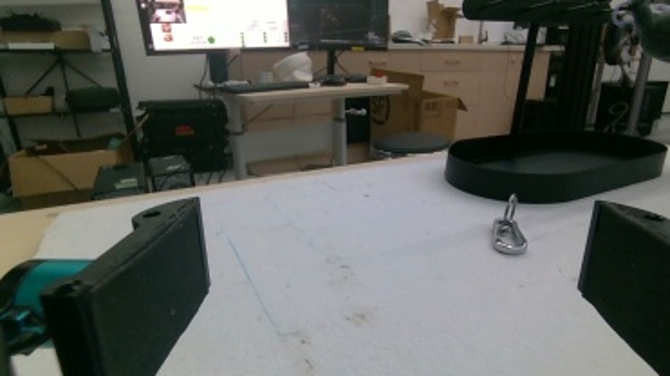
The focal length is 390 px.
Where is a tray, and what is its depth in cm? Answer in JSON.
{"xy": [539, 174], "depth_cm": 36.4}
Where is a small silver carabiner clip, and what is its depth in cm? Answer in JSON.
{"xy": [510, 241], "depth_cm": 29.7}
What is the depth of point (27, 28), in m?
2.341
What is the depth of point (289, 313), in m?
0.221
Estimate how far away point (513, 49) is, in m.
2.992
